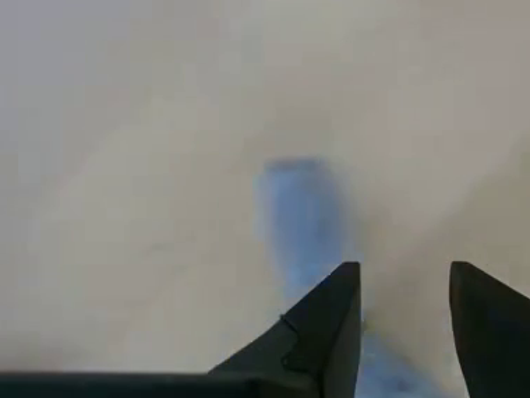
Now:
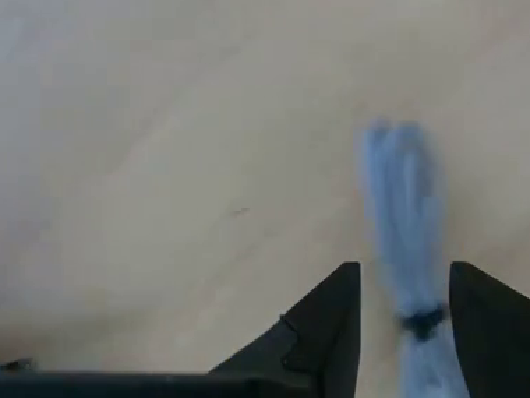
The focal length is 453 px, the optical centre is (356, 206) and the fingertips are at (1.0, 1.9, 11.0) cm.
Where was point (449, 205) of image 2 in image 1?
[354, 230]
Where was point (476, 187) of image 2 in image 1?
[377, 212]
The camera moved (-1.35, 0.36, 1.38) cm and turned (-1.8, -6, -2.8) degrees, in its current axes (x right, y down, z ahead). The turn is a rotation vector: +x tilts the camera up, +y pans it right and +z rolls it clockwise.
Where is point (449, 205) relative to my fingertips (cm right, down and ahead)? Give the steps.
Same point in image 1: (354, 230)
Lens distortion: small
With the camera's turn undone = (354, 230) rotated by (1.8, 6, 2.8) degrees = (401, 217)
Shift in x = 401 - 449 = -48 px
Pixels from centre = 401 - 356 = 45 px
Depth = (focal length · move right - pixels from centre · move ahead) / shift = (453 · (-1.35) - 45 · 1.38) / (-48) = (-611.55 - 62.1) / (-48) = -673.65 / (-48) = 14.0 cm
Right of the camera = (x - centre x) · depth / focal length = (449 - 356) · 14.0 / 453 = 2.9 cm
Down from the camera = (y - centre y) · depth / focal length = (205 - 206) · 14.0 / 453 = 0.0 cm
Offset = (right, down, depth) - fingertips = (2.9, 0.0, 14.0) - (1.0, 1.9, 11.0) = (1.9, -1.9, 3.0) cm
Would closing now pinch that exact spot? no
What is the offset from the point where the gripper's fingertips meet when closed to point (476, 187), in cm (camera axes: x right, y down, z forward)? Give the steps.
Same point in image 1: (377, 212)
Lens distortion: small
With the camera's turn undone = (377, 212) rotated by (1.8, 6, 2.8) degrees = (425, 200)
Shift in x = 425 - 476 = -51 px
Pixels from centre = 425 - 356 = 69 px
Depth = (focal length · move right - pixels from centre · move ahead) / shift = (453 · (-1.35) - 69 · 1.38) / (-51) = (-611.55 - 95.22) / (-51) = -706.77 / (-51) = 13.9 cm
Right of the camera = (x - centre x) · depth / focal length = (476 - 356) · 13.9 / 453 = 3.7 cm
Down from the camera = (y - centre y) · depth / focal length = (187 - 206) · 13.9 / 453 = -0.6 cm
Offset = (right, down, depth) - fingertips = (3.7, -0.6, 13.9) - (1.0, 1.9, 11.0) = (2.7, -2.5, 2.9) cm
Would closing now pinch that exact spot? no
